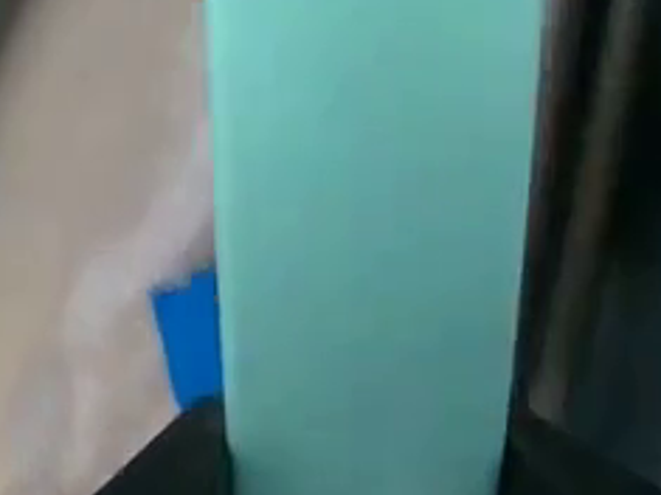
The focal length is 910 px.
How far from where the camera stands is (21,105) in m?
0.205

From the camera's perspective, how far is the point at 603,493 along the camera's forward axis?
3.14 inches

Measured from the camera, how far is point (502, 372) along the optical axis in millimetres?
85

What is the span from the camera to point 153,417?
0.713ft

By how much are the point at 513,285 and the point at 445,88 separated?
0.019 metres

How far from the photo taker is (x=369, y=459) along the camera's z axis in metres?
0.088

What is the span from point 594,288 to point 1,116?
0.136m

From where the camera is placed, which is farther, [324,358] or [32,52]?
[32,52]

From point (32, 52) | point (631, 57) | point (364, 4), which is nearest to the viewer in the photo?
point (364, 4)

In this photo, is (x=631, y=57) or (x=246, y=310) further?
(x=631, y=57)

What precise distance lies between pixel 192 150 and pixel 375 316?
129 mm

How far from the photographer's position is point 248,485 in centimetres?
8.9

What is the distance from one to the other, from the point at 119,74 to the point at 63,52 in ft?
0.046

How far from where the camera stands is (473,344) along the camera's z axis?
0.083 meters

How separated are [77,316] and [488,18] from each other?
0.537 feet

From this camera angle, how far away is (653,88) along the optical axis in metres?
0.137

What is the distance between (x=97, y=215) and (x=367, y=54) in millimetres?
147

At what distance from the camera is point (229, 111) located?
7.5 centimetres

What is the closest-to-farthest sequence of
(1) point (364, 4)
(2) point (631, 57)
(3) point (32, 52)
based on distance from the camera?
(1) point (364, 4)
(2) point (631, 57)
(3) point (32, 52)

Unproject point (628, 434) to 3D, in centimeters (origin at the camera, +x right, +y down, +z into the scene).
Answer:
(4.8, 3.1, 15.1)

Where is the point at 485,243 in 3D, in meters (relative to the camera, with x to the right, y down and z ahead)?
(0.013, 0.000, 0.079)

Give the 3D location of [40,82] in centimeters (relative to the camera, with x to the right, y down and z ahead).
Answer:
(-6.6, -3.7, 20.3)

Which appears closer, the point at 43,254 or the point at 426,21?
the point at 426,21
